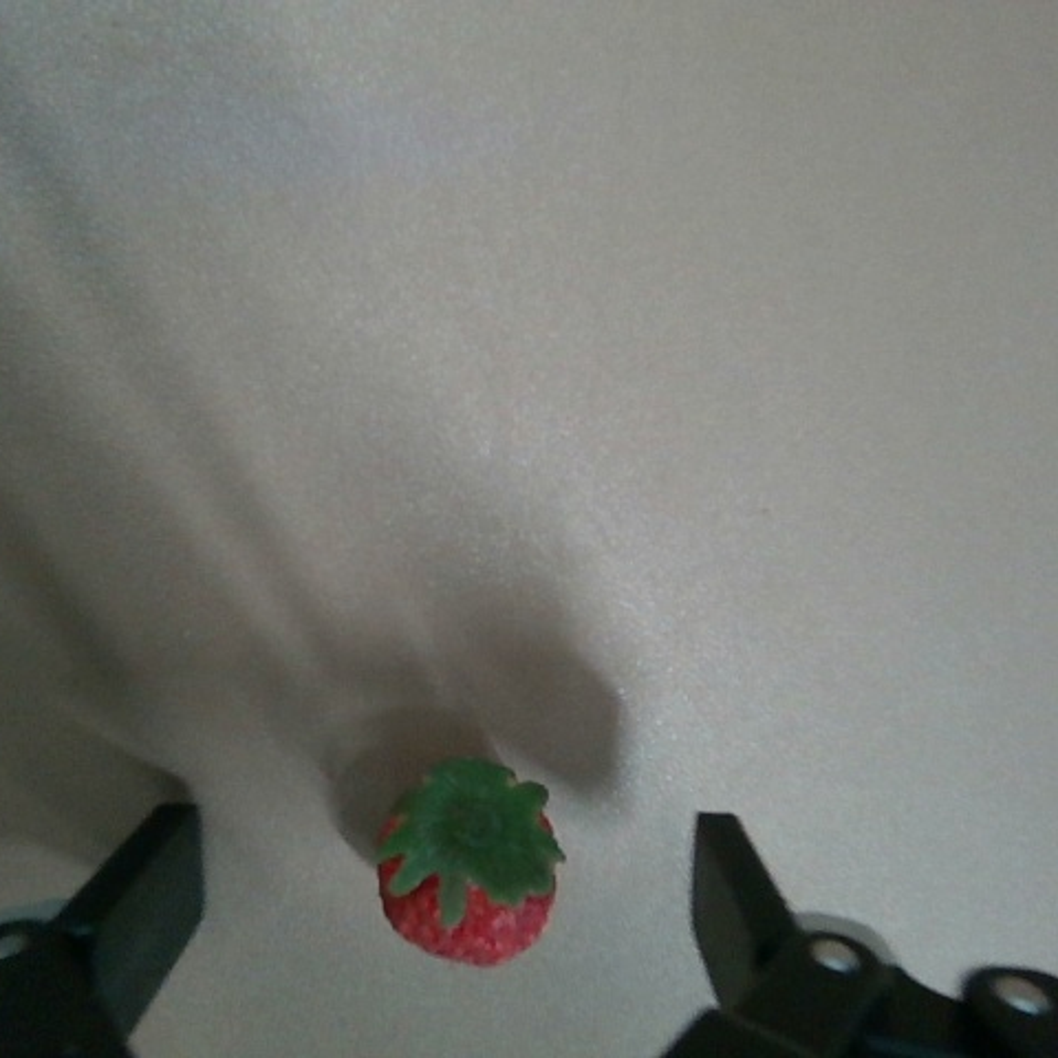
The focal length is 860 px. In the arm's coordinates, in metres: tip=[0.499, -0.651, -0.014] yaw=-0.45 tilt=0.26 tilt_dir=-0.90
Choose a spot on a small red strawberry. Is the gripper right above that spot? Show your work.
Small red strawberry: at (468, 854)
Going straight down, the gripper lands at: (449, 861)
Offset right in the image ≈ -0.002 m
Offset up in the image ≈ 0.019 m
Image right, in the arm's axes = (cos(yaw), sin(yaw)) = (cos(-0.45), sin(-0.45)) = (0.900, -0.435)
Image up, in the arm's axes = (-sin(yaw), cos(yaw)) = (0.435, 0.900)
Move = offset right × image right + offset up × image up = -0.002 × (0.900, -0.435) + 0.019 × (0.435, 0.900) = (0.006, 0.018) m
New position = tip + move = (0.499, -0.651) + (0.006, 0.018) = (0.505, -0.633) m
Length of the move = √(0.006² + 0.018²) = 0.019 m
Lined up (within 0.02 m)? 0.019 < 0.02, so yes
